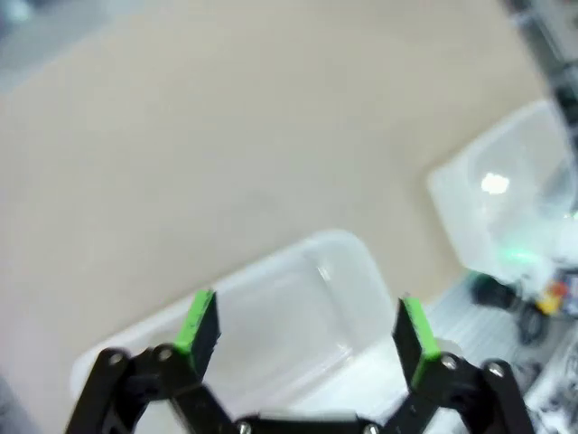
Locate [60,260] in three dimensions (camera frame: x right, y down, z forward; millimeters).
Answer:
(-229, 38, 285)

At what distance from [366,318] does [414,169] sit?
0.209 metres

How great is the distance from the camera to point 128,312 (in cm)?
30.6

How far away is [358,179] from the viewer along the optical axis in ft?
1.284

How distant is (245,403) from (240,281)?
149 millimetres

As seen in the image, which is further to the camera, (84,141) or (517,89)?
(517,89)

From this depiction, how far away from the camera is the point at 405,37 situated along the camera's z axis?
401 mm

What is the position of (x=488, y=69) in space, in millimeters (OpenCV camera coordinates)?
(362, -271, 450)

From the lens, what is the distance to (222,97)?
1.118ft

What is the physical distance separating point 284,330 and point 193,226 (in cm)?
15.6

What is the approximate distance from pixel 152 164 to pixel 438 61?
42.9 cm

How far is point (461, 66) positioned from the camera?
1.413 feet

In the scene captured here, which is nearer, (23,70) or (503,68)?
(23,70)

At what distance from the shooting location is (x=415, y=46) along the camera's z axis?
0.407m

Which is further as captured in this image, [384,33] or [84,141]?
[384,33]

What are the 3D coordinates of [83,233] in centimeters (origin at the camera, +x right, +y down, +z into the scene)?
(-20.3, 1.0, 29.3)

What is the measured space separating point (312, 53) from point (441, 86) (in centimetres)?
20.6

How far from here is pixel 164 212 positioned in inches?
12.62

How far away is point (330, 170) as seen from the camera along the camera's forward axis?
0.381 metres

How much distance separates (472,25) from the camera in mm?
440

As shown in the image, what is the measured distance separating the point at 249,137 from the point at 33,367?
1.194ft
